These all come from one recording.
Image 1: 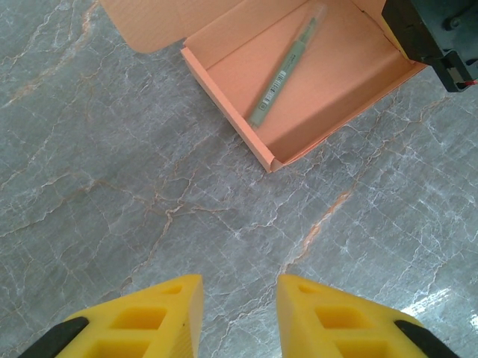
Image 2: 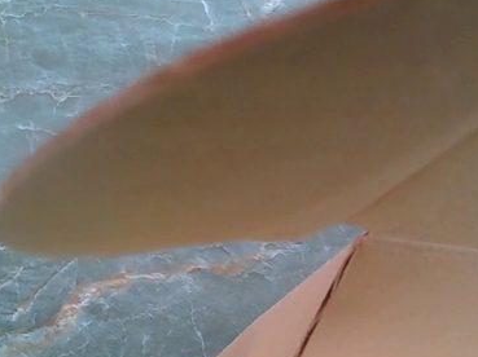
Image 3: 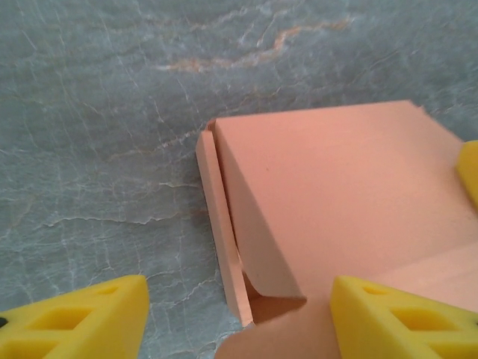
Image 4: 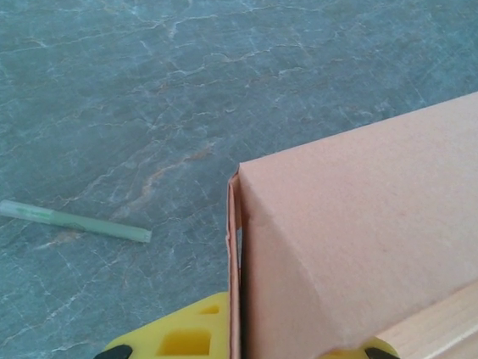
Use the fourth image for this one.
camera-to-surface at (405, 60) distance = 48.3 cm
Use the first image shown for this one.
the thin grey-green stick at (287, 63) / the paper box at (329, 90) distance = 3.9 cm
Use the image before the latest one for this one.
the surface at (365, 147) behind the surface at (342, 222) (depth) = 3.6 cm
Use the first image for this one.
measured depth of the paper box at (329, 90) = 23.3 cm
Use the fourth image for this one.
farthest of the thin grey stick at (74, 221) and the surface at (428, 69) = The surface at (428, 69)
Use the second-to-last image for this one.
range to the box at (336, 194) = 12.9 cm
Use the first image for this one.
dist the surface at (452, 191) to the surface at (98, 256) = 26.8 cm
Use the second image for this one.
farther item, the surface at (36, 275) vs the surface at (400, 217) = The surface at (36, 275)
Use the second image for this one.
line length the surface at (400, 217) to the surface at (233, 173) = 2.3 cm
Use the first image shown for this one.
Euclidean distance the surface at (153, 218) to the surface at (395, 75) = 22.1 cm
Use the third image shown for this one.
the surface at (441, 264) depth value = 10.9 cm
